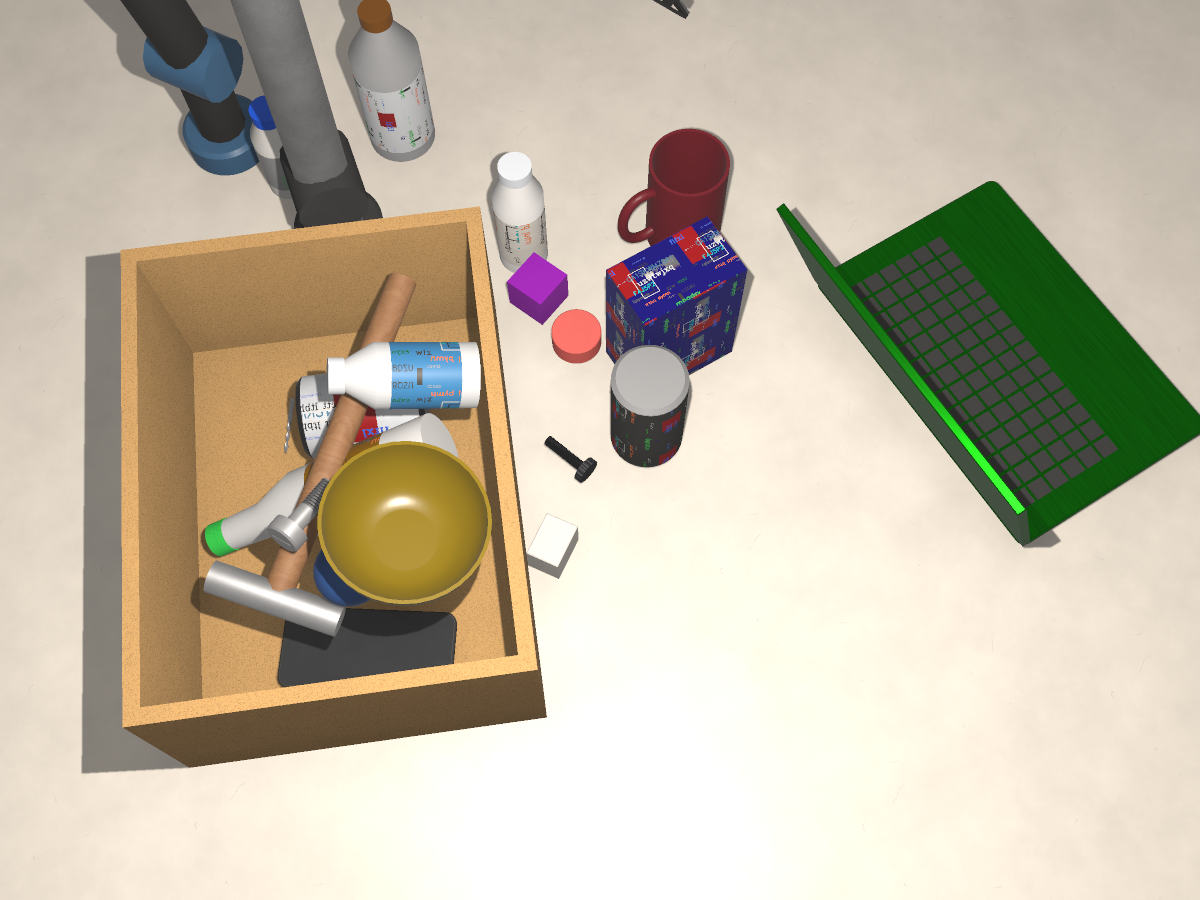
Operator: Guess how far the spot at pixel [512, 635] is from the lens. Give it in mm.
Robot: 1166mm
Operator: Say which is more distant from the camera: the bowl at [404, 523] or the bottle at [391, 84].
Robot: the bottle
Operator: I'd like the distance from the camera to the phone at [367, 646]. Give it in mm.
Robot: 1154mm
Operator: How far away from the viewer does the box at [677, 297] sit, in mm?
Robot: 1123mm
